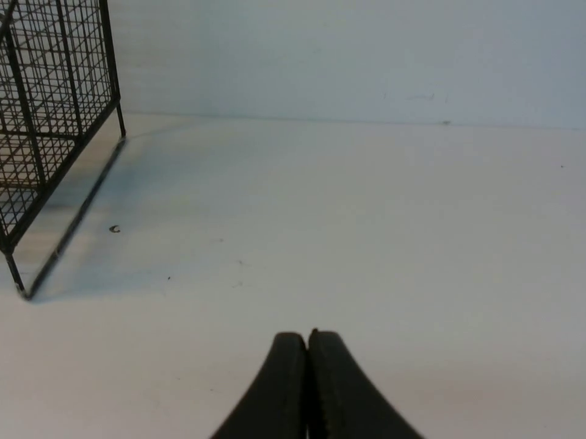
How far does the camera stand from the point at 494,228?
1.449 ft

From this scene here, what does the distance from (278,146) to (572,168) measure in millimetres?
283

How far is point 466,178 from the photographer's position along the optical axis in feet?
1.669

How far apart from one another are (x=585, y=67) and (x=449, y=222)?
0.250 meters

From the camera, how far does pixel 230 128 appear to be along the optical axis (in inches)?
22.68

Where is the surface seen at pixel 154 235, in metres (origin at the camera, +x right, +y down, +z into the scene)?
(-0.104, 0.012, 0.415)

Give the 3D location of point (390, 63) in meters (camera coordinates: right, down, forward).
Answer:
(0.098, -0.157, 0.561)

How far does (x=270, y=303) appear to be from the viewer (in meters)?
0.356

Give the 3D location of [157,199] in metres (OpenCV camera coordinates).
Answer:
(-0.112, -0.017, 0.457)

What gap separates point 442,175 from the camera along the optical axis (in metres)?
0.511

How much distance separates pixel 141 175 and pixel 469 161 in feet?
1.008

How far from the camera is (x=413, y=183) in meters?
0.498

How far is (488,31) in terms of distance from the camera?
0.540 m

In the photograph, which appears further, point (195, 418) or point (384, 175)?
point (384, 175)

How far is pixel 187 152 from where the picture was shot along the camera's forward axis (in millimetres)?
527

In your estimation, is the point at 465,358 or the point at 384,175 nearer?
the point at 465,358

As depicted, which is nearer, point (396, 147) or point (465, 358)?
point (465, 358)

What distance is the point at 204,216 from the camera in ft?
1.440

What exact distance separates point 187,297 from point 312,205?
0.147 m

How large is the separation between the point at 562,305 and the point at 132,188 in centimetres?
33.9

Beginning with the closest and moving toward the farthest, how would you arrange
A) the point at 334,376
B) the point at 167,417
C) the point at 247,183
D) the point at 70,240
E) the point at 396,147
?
1. the point at 334,376
2. the point at 167,417
3. the point at 70,240
4. the point at 247,183
5. the point at 396,147

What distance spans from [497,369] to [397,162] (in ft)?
0.831

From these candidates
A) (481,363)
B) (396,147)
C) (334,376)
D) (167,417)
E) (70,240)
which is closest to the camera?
(334,376)
